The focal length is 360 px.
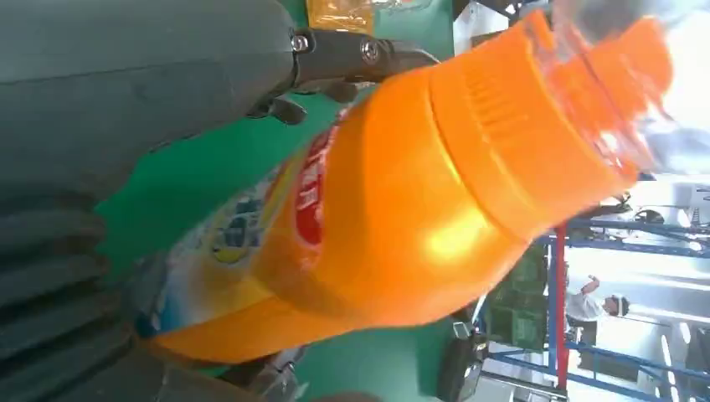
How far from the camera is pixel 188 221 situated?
11.10 inches

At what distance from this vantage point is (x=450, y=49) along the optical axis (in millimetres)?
722

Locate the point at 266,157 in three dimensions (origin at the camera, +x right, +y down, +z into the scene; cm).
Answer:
(-9.0, -4.4, 34.7)

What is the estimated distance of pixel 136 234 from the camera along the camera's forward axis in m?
0.252

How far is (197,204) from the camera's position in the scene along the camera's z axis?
0.945 feet

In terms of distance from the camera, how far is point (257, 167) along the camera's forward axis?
0.338 meters

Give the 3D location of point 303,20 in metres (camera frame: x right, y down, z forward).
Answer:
(-0.060, -0.195, 0.380)

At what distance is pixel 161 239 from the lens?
26.6 centimetres

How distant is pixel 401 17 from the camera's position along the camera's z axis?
0.555 m

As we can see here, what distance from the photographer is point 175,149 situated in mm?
274

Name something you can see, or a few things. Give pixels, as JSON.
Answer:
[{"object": "held bottle", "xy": [402, 210]}]
